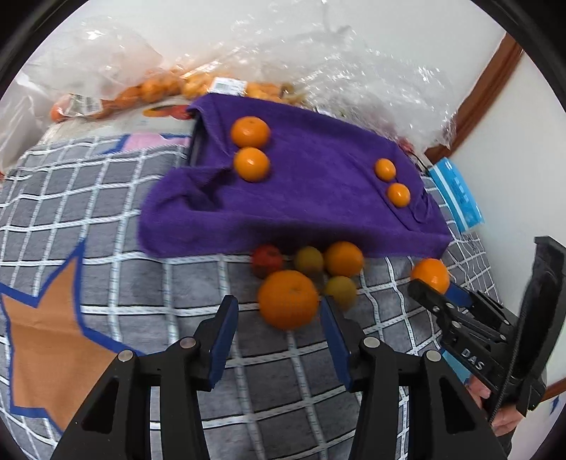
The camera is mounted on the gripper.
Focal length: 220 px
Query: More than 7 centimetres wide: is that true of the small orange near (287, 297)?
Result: No.
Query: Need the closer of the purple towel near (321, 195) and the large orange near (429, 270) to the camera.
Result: large orange
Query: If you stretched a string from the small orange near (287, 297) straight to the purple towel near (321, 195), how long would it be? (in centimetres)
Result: 13.2
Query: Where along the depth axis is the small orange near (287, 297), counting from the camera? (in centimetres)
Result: 13.0
